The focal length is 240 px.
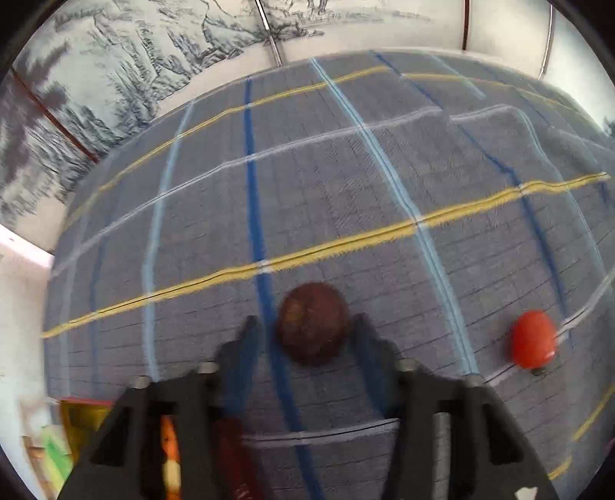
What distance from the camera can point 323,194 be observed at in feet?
0.536

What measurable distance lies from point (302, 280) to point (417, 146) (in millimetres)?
145

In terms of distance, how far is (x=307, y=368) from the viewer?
0.400 feet

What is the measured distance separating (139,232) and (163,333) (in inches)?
4.47

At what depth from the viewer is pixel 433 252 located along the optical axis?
132 millimetres

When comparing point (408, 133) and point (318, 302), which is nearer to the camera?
point (318, 302)

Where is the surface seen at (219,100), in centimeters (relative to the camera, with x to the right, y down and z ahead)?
(-12.6, -23.4, 27.0)

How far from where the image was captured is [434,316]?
0.118 m

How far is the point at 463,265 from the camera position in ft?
0.409

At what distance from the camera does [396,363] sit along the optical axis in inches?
3.10

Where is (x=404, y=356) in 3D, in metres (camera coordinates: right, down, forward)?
(0.054, 0.052, 0.114)

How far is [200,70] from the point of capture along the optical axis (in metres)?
0.329

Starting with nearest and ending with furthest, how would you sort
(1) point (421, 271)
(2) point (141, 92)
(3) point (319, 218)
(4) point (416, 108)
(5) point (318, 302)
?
(5) point (318, 302) → (1) point (421, 271) → (3) point (319, 218) → (4) point (416, 108) → (2) point (141, 92)

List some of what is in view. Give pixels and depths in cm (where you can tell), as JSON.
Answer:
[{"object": "red tomato-like fruit", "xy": [532, 339]}, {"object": "dark brown round fruit", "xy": [312, 322], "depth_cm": 10.4}]

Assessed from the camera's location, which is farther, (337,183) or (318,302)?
(337,183)

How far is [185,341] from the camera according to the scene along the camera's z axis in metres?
0.141

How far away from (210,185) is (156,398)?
180 millimetres
